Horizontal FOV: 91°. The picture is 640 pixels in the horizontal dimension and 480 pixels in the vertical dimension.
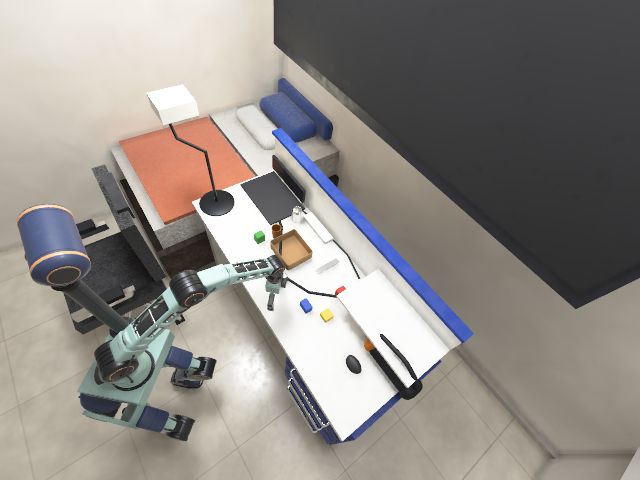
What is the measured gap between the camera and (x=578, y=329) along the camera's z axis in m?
1.499

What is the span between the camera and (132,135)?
2.264 m

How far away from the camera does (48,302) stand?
2.147 meters

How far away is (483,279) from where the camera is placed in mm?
1838

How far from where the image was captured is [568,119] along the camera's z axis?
0.693m

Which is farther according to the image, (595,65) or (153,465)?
(153,465)

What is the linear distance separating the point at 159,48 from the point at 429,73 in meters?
1.838

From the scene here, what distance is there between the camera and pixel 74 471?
167.4 cm

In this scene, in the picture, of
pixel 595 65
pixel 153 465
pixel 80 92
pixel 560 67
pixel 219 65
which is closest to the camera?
pixel 595 65

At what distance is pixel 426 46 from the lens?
0.886 meters

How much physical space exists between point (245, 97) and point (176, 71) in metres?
0.583

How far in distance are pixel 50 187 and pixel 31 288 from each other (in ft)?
2.341

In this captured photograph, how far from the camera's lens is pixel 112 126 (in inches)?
84.23

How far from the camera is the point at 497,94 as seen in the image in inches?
31.07

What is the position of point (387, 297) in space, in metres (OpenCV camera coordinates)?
(0.314, 0.267, 1.463)

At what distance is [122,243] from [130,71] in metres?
1.084

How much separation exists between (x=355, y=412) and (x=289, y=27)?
165.5 centimetres

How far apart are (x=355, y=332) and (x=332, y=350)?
0.143 meters

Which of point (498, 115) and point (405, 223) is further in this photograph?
point (405, 223)

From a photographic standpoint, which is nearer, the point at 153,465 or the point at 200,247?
the point at 153,465

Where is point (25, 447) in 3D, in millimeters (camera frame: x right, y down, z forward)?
(-1595, 1124, 1706)

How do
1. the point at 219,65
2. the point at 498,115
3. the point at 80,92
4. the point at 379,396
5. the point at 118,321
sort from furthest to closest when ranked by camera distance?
the point at 219,65, the point at 80,92, the point at 379,396, the point at 118,321, the point at 498,115

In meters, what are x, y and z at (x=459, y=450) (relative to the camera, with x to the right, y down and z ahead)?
(0.860, 1.297, 1.941)
